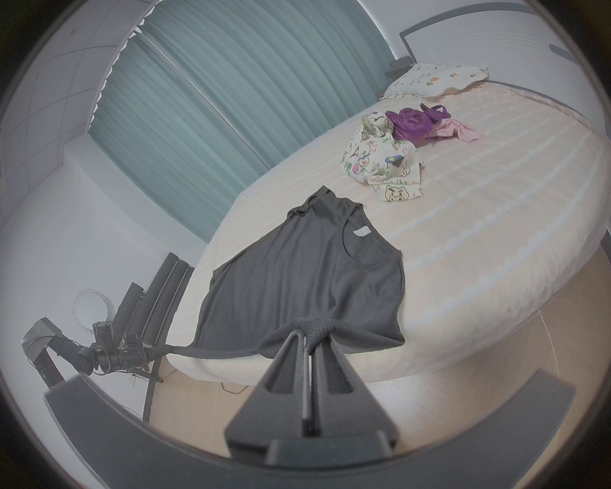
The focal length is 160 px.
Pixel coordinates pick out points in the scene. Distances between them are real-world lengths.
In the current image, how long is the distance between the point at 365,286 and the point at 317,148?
3.161ft

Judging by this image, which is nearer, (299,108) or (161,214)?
(299,108)

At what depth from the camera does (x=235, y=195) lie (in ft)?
6.377

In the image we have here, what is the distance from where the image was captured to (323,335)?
81 millimetres

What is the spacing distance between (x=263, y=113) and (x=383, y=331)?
1.836 metres

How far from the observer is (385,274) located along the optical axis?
9.35 inches

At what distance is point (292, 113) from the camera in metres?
1.311

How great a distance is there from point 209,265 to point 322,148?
2.948 feet

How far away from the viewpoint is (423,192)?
290 millimetres

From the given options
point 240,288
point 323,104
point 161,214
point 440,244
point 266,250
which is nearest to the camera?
point 440,244

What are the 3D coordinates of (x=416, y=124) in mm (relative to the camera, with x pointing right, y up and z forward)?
(312, 336, 341)

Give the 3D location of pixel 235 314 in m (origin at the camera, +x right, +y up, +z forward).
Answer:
(-0.178, -0.178, 0.383)

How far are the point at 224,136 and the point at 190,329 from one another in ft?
5.832

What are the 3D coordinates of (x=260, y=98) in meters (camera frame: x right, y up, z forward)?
(-0.420, 1.365, 1.192)

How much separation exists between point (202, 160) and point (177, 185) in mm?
561

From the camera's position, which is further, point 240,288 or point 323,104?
point 323,104

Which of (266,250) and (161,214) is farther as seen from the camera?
(161,214)

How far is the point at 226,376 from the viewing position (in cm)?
32.9

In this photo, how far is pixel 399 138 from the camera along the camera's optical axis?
1.270 ft

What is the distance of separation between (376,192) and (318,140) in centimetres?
97.7

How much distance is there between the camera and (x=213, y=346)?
1.163ft

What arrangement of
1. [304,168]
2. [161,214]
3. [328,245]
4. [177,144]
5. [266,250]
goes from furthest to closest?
[161,214] → [177,144] → [304,168] → [266,250] → [328,245]

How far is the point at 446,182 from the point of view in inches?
10.36
